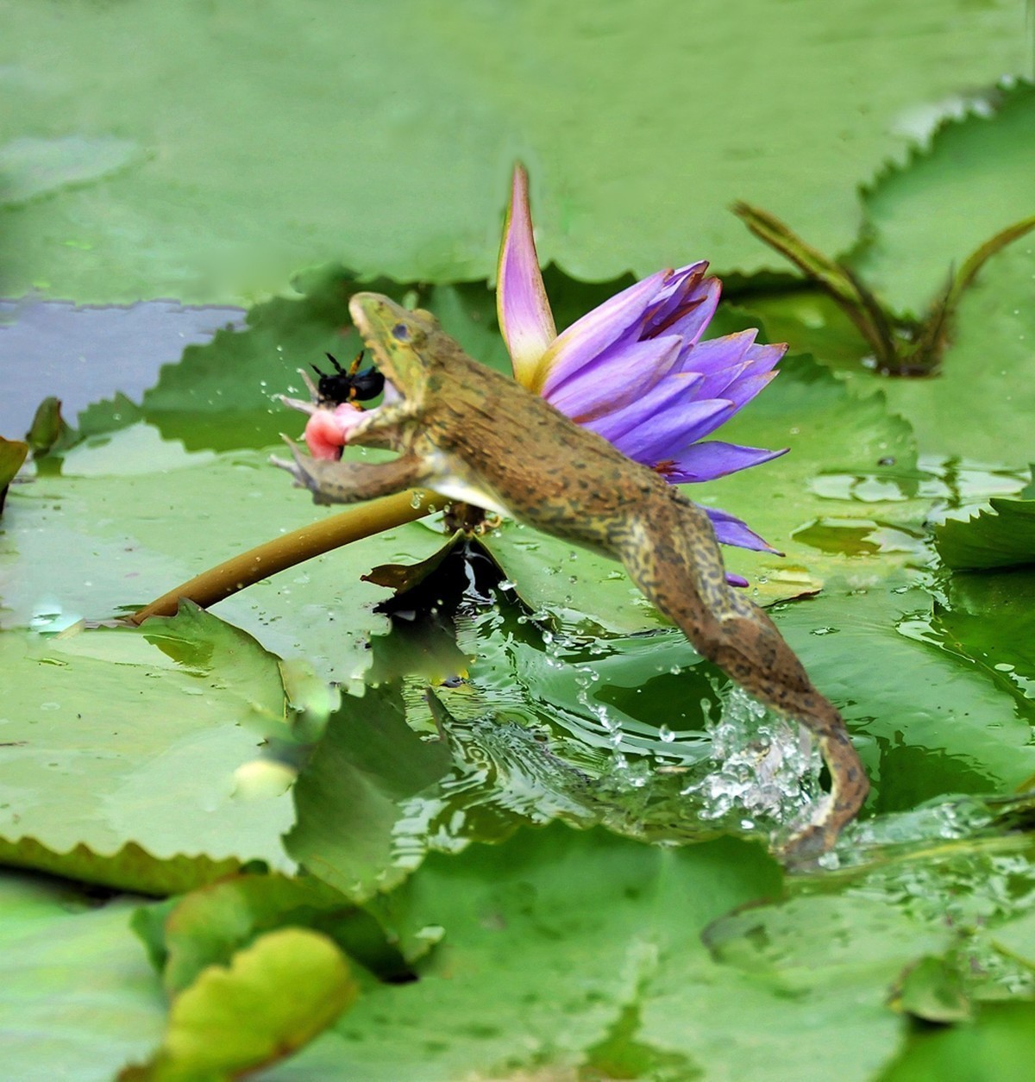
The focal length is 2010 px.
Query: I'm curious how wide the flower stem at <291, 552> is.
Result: 0.9 cm
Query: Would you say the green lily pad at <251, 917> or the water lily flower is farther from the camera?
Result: the water lily flower
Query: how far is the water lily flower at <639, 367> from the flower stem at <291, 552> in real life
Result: 11.5 cm
